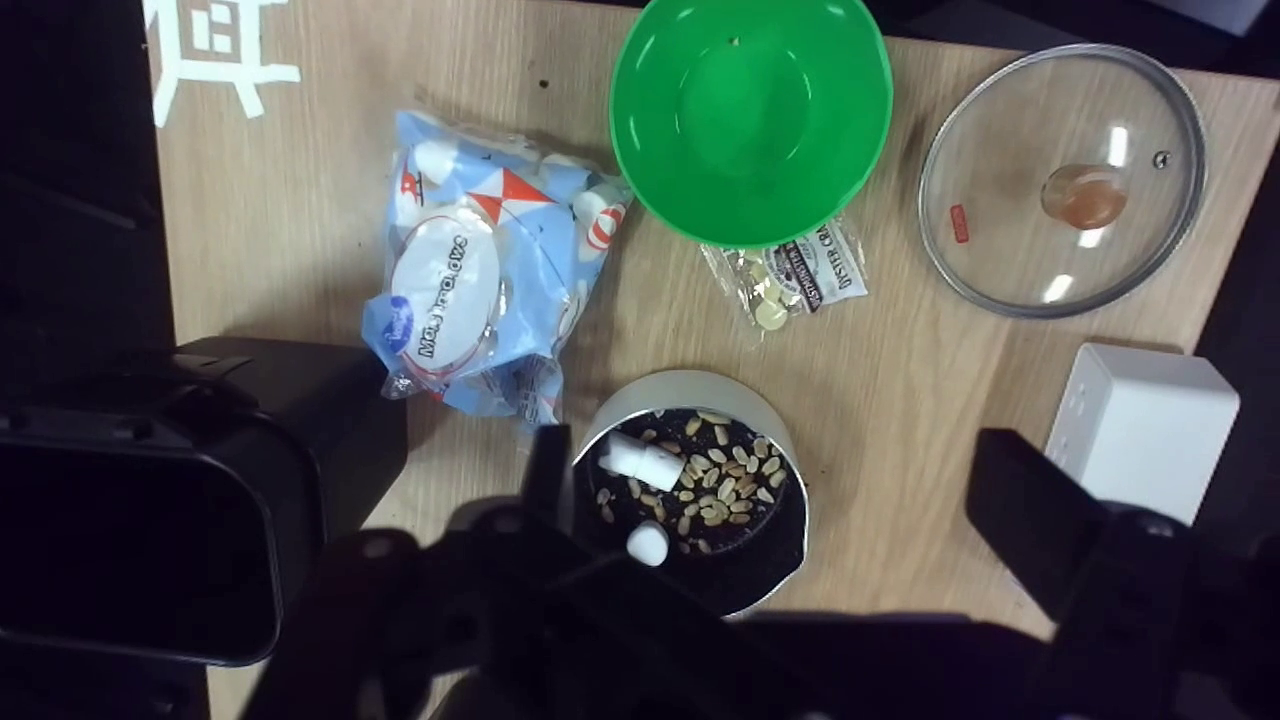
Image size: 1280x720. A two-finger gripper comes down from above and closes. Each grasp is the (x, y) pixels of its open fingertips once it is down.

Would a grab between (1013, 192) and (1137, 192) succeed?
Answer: Yes

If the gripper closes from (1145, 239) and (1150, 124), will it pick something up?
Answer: No

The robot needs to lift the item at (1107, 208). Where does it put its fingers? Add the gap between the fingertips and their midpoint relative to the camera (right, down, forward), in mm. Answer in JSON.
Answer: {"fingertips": [[1054, 239], [1095, 144]], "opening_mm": 58, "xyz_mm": [262, -103, 442]}

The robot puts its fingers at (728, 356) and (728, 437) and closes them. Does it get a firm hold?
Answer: Yes

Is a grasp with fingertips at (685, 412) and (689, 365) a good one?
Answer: Yes

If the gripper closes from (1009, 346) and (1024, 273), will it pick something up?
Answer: Yes

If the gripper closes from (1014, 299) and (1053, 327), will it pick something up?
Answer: No

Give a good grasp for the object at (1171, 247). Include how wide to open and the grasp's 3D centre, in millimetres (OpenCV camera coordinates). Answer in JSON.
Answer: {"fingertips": [[991, 327], [1009, 287]], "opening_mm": 29, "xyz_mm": [243, -38, 493]}

